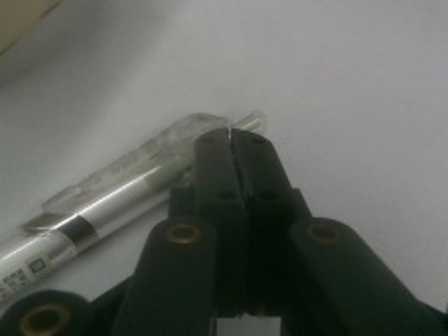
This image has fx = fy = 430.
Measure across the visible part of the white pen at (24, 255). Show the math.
Actual span ≈ 1.1 cm
Endpoints: (11, 233), (37, 277)
Span in the image = √((37 − 11)² + (277 − 233)²) = 51 px
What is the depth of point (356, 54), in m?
0.144
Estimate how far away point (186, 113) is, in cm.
12.2
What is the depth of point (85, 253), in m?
0.099
